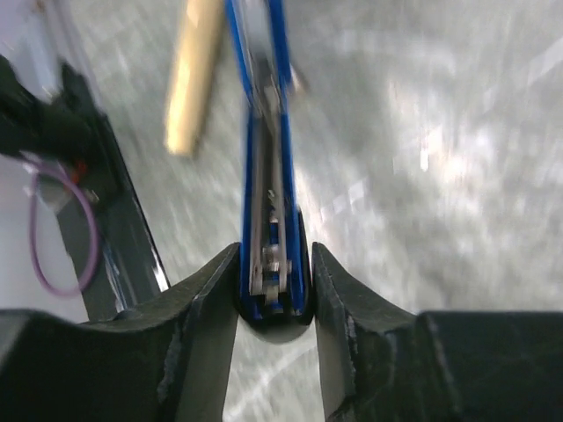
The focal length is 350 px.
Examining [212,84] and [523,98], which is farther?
[212,84]

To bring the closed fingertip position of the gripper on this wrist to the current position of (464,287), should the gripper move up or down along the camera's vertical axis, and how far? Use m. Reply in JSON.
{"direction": "down", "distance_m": 0.033}

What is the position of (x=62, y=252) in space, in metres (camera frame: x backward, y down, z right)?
(-0.422, 0.054, -0.278)

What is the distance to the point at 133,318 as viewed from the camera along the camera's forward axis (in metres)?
0.07

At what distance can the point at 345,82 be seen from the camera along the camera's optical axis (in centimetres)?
28.4

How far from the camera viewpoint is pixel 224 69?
0.34 m

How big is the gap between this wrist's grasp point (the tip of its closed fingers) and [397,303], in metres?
0.13

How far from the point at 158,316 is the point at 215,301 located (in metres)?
0.03

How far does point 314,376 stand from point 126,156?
0.31 meters

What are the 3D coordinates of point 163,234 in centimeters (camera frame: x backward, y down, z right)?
(-35.4, 2.6, -12.8)

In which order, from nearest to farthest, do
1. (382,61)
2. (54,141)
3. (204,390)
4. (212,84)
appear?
1. (204,390)
2. (382,61)
3. (212,84)
4. (54,141)

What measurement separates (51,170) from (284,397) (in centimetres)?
39.4

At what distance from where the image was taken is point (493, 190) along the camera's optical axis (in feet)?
0.74

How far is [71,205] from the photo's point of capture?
16.70 inches

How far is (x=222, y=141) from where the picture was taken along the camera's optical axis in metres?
0.34

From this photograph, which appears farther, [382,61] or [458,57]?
[382,61]

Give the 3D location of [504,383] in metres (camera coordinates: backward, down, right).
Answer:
(-0.029, 0.015, 0.018)

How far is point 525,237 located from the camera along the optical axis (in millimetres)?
214

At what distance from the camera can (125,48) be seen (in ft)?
1.40

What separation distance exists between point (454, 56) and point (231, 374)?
308 mm

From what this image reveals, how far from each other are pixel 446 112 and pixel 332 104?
0.09 m

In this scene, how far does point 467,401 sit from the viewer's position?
0.03 metres

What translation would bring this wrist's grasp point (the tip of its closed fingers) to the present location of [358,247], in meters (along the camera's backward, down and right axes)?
(-0.112, 0.011, 0.058)

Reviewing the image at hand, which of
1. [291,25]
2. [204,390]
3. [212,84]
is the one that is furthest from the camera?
[212,84]

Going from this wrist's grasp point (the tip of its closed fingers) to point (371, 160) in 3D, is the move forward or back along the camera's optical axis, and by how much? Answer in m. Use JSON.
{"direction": "forward", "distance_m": 0.116}

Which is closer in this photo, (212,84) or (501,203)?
(501,203)

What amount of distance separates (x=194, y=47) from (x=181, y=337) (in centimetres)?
32.1
